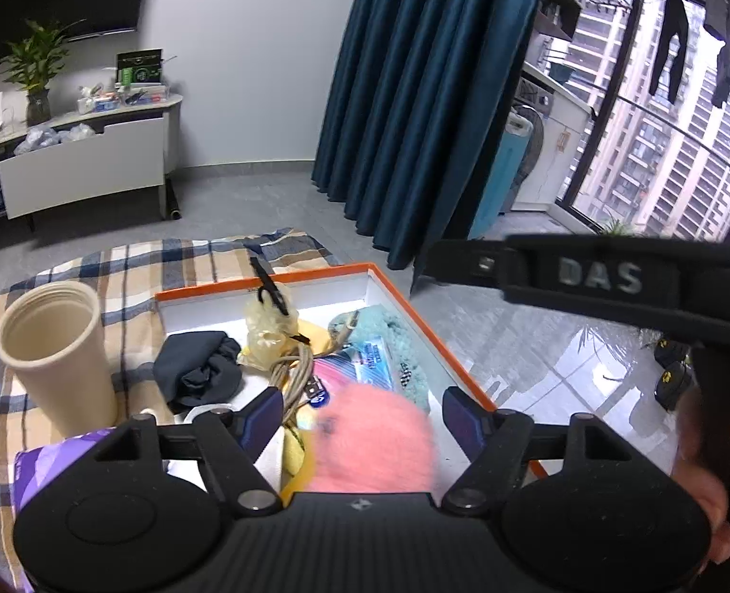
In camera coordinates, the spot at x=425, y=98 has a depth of 38.2 in.
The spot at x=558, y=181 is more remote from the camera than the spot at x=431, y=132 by 50.2 in.
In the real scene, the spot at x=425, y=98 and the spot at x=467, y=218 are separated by 15.9 in, point to point.
